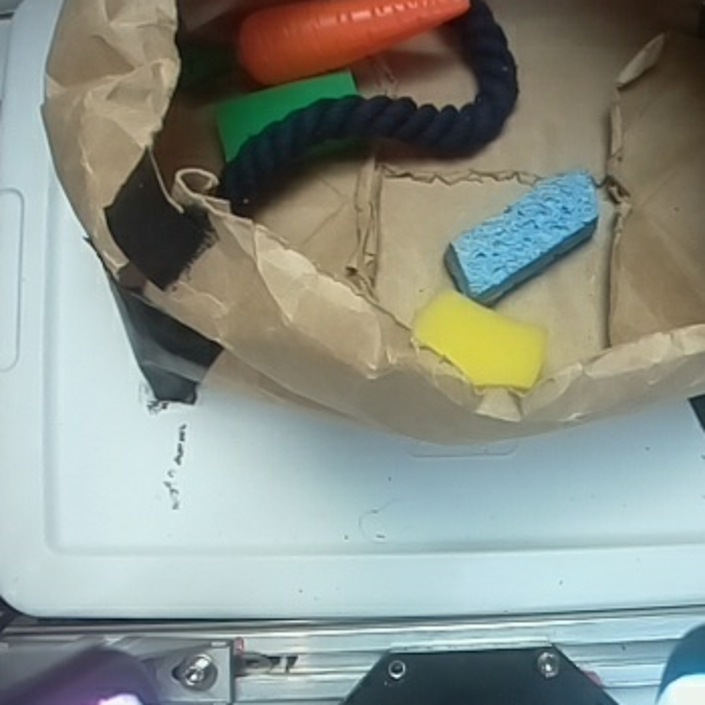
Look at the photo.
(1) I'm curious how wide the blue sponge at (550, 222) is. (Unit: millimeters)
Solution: 29
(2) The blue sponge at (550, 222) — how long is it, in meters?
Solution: 0.068
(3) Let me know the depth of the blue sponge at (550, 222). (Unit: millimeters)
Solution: 273
